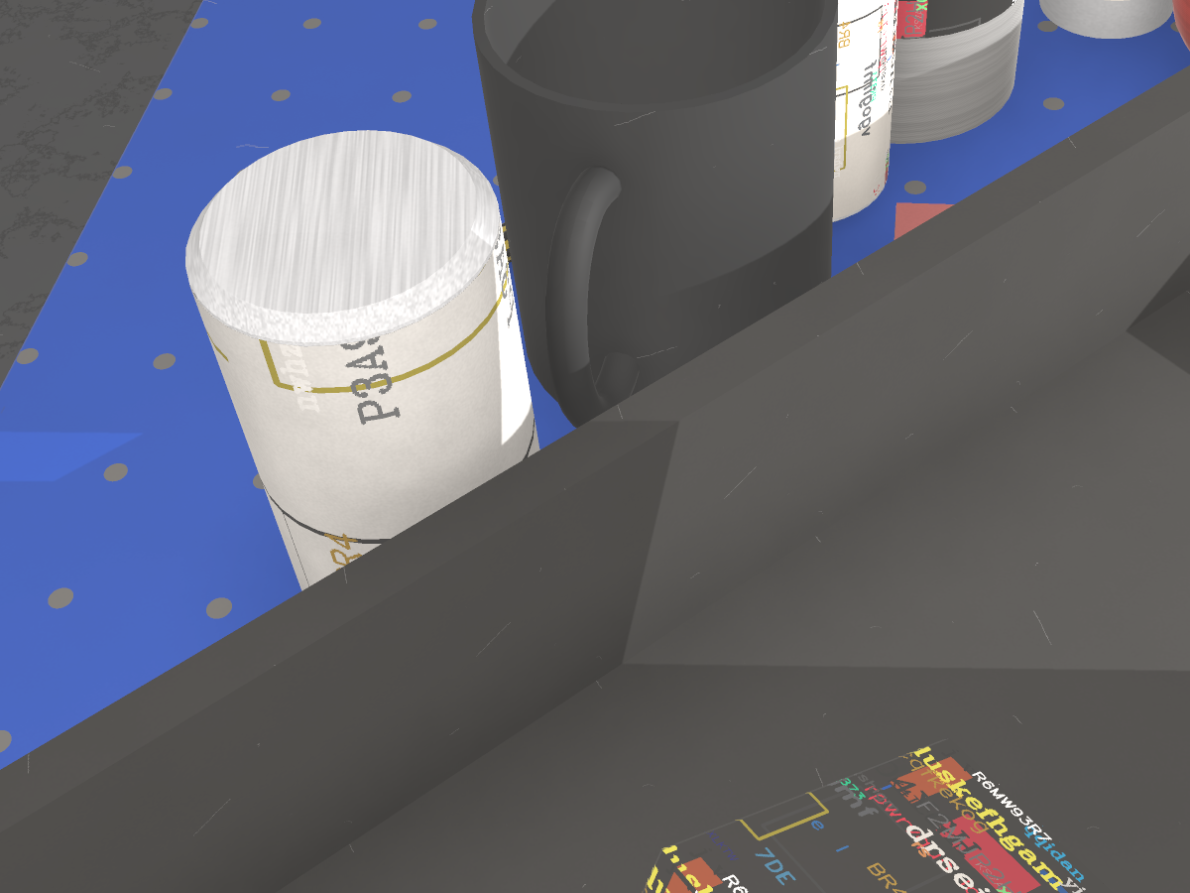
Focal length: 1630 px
The range from the camera to the mug seen at [656, 176] is 0.384 m.
Along the camera's viewing axis, pixel [926, 339] is 0.398 m out.
Of the can seen at [363, 335] and pixel [1164, 761], the one in front from the camera's view is the can seen at [363, 335].
